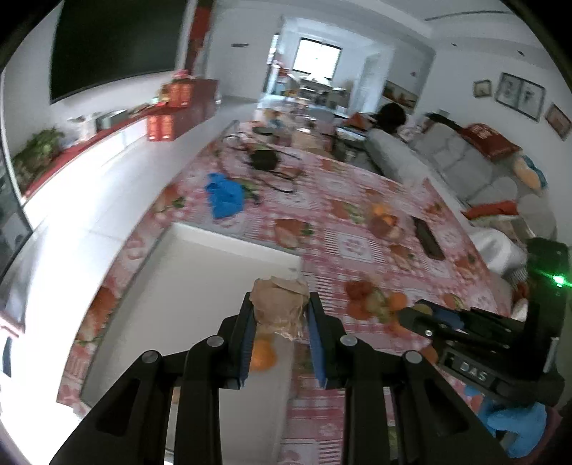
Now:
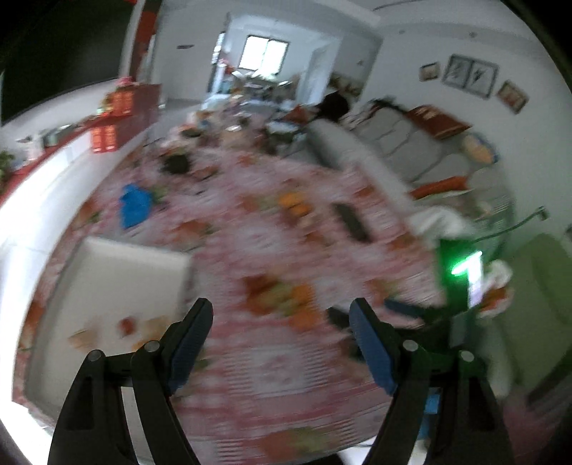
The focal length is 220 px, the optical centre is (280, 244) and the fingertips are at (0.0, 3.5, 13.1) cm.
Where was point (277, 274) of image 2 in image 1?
[373, 281]
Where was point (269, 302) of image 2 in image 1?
[372, 307]
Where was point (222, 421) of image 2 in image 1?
[327, 423]
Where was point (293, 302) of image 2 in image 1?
[387, 309]
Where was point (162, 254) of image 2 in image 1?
[269, 250]
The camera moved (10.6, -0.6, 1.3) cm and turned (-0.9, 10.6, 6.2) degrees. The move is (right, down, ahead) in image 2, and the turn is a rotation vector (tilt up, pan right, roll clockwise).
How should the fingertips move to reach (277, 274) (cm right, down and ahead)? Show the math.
In image 1: (373, 281)
Lens distortion: too large to triangulate
Depth ≈ 37.4 cm
Right of the camera = (x - centre x) × depth / focal length = (277 - 280) × 37.4 / 220 = -0.5 cm
Down from the camera = (y - centre y) × depth / focal length = (274 - 244) × 37.4 / 220 = 5.1 cm
From the fingertips = (right, down, depth) - fingertips = (-0.5, 5.1, 37.4) - (0.0, 3.5, 13.1) = (-0.5, 1.6, 24.3) cm
Between the fingers? no
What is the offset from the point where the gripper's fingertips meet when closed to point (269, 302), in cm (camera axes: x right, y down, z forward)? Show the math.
In image 1: (372, 307)
Lens distortion: too large to triangulate
Depth ≈ 32.9 cm
Right of the camera ≈ -1.7 cm
Down from the camera ≈ 8.9 cm
From the fingertips = (right, down, depth) - fingertips = (-1.7, 8.9, 32.9) - (0.0, 3.5, 13.1) = (-1.7, 5.4, 19.8) cm
Between the fingers? no
